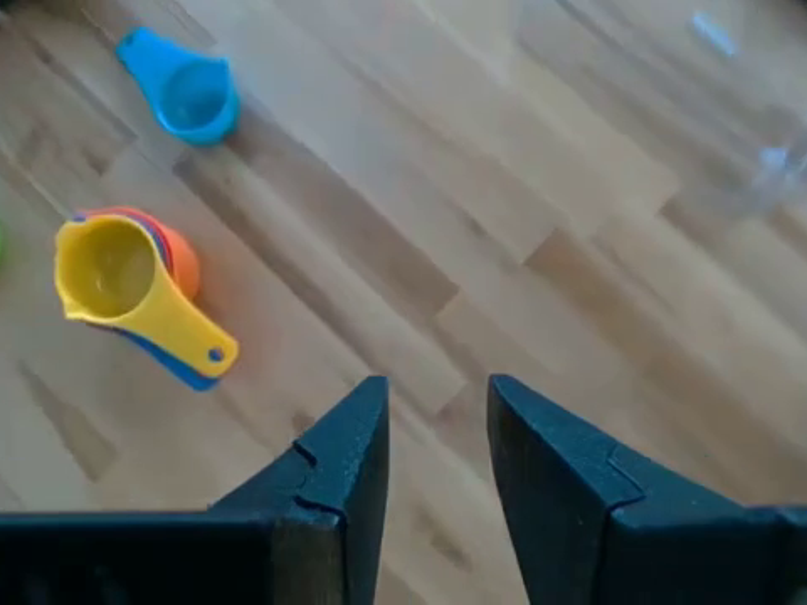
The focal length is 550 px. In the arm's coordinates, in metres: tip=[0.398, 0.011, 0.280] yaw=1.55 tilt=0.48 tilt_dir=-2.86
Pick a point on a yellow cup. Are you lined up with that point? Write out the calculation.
Yellow cup: pixel (118, 291)
Where the gripper would land: (469, 369)
Error right in the image ≈ -0.248 m
Error up in the image ≈ 0.054 m
Image right, in the arm's axes = (cos(yaw), sin(yaw)) = (cos(1.55), sin(1.55)) = (0.021, 1.000)
Image up, in the arm's axes = (-sin(yaw), cos(yaw)) = (-1.000, 0.021)
Move = error right × image right + error up × image up = -0.248 × (0.021, 1.000) + 0.054 × (-1.000, 0.021) = (-0.059, -0.247) m
Goal = tip + move = (0.398, 0.011) + (-0.059, -0.247) = (0.339, -0.236) m
Distance to move = √((-0.059)² + (-0.247)²) = 0.254 m
Lined up (within 0.02 m)? 0.254 ≥ 0.02, so no
